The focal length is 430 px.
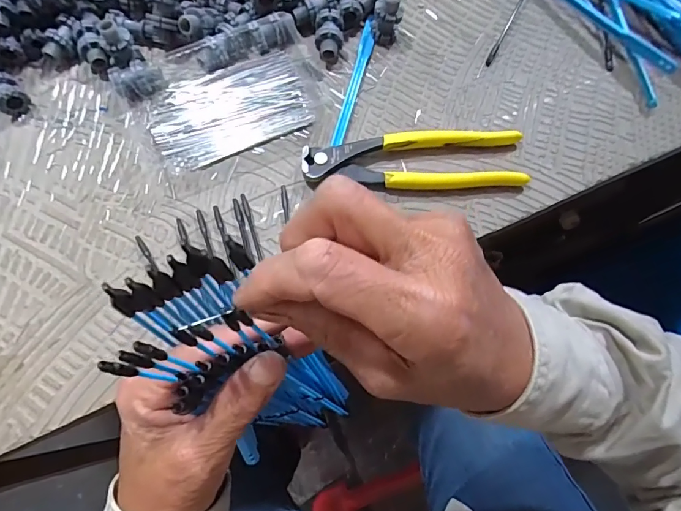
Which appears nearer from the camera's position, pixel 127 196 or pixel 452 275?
pixel 452 275

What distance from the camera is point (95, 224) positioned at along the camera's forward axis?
32.6 cm

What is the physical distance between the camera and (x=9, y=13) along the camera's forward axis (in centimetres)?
35.3

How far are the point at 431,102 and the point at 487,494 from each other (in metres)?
0.384

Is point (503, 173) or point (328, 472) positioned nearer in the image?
point (503, 173)

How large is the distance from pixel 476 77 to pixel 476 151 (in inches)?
2.83

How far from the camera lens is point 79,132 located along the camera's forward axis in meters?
0.352

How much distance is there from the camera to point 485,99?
1.124 ft

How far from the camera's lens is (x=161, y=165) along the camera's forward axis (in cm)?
33.8

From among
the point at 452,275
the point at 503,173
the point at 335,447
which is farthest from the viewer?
the point at 335,447

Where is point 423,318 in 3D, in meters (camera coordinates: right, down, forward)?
(0.026, 0.019, 0.129)

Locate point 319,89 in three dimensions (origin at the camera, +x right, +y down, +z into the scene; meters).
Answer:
(-0.017, -0.138, 0.354)

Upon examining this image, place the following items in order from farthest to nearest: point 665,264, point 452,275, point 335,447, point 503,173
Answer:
point 335,447, point 665,264, point 503,173, point 452,275

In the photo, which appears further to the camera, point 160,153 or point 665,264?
point 665,264

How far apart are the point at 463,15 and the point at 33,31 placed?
363 mm

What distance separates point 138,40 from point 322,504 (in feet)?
2.837

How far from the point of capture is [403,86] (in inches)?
13.87

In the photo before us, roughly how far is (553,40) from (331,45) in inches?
7.45

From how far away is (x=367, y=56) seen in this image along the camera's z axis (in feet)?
1.178

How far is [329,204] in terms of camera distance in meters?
0.140

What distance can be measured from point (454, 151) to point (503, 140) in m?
0.037

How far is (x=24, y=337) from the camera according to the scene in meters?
0.301

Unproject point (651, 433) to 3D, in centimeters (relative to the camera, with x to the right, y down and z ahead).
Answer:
(14.6, 8.3, 19.4)
